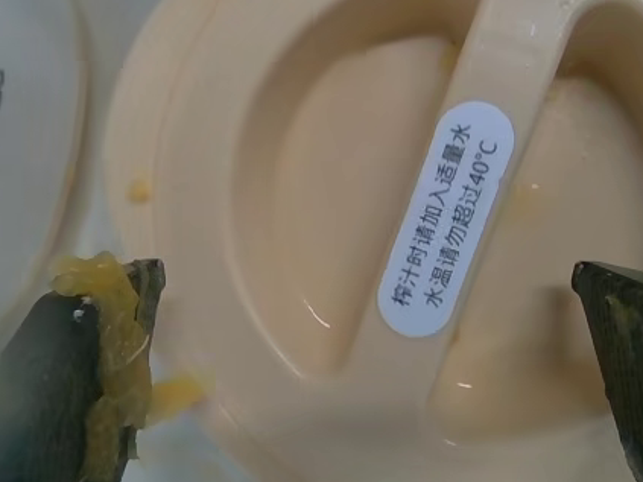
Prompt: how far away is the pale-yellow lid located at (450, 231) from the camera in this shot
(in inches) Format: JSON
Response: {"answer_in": 3.8}

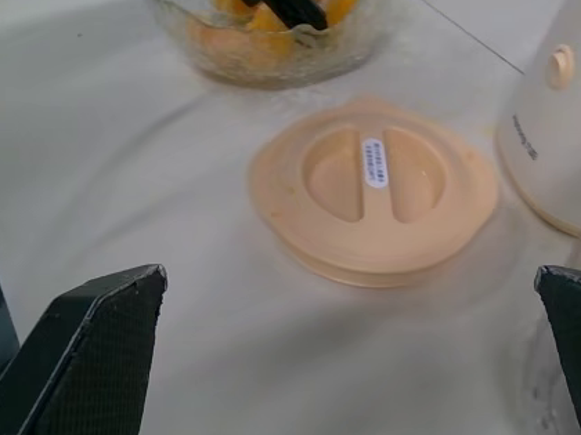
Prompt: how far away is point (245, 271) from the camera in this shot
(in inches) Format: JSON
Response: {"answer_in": 11.6}

